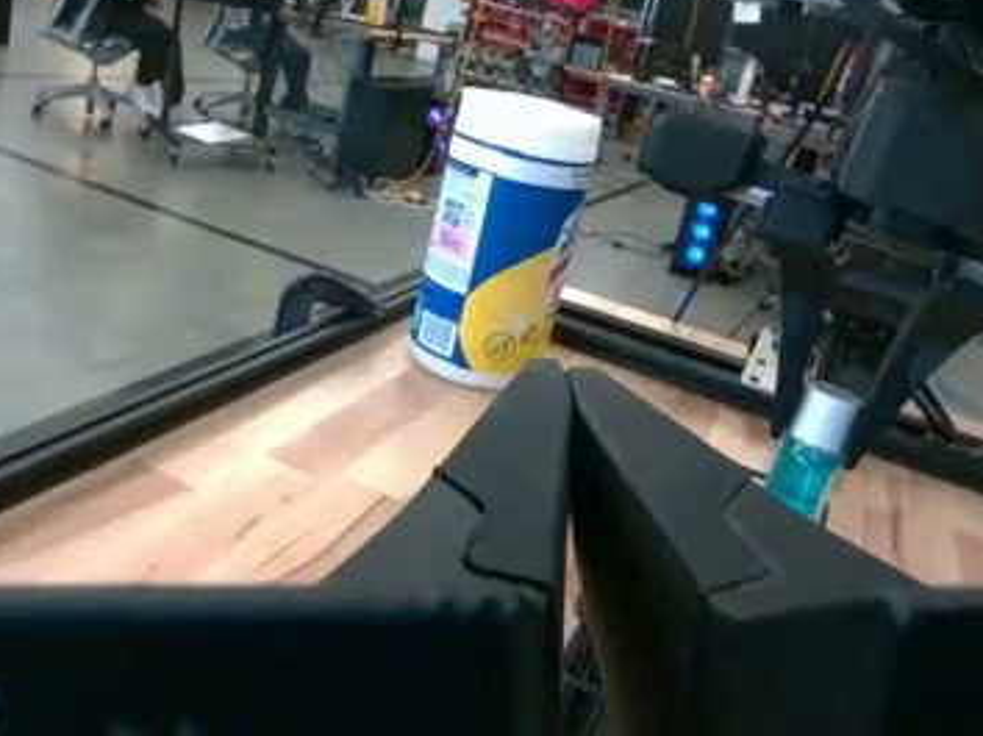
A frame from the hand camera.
> Does the photo show a teal tube? Answer in JSON.
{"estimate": true}
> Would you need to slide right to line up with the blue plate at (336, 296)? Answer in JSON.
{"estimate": null}
